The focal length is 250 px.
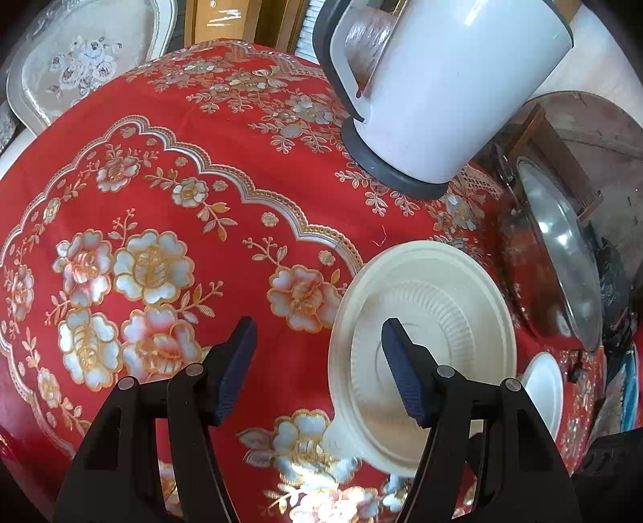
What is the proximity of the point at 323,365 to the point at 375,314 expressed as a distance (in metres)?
0.048

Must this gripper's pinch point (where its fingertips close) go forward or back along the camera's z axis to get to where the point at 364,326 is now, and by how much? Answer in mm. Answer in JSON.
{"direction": "forward", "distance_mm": 27}

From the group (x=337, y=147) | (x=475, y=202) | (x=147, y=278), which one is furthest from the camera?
(x=475, y=202)

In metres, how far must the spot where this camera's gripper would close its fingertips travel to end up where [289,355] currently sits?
0.028

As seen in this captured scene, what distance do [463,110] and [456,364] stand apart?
20.1cm

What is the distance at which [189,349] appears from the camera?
0.412 feet

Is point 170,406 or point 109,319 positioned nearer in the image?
point 170,406

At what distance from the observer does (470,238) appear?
0.232 m

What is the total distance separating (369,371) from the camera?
0.149m

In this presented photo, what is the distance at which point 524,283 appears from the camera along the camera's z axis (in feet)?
0.615

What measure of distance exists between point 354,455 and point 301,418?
4.6 cm

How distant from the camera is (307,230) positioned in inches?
7.03

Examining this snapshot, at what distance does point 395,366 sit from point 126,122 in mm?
325

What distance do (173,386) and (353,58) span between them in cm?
80.8

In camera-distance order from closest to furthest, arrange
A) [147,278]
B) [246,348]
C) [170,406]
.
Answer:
[170,406] → [246,348] → [147,278]

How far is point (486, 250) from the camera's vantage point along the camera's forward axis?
0.767 feet

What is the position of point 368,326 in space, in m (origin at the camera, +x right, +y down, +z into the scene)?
(0.033, 0.041, 0.158)

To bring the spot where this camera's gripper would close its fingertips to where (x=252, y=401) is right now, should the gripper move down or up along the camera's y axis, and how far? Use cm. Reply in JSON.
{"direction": "down", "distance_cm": 4.5}

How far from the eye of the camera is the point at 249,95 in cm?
23.4

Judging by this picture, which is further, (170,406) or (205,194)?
(205,194)

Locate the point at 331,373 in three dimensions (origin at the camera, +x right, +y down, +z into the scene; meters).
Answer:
(0.006, 0.048, 0.101)

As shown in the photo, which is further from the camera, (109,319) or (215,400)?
(109,319)

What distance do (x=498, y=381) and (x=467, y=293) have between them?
0.235 feet

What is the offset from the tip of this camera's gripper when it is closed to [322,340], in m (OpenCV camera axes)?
(0.003, 0.013, 0.020)

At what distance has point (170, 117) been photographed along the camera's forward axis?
192mm

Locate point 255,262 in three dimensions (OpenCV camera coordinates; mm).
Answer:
(-41, -1, 159)

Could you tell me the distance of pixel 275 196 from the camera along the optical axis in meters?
0.183
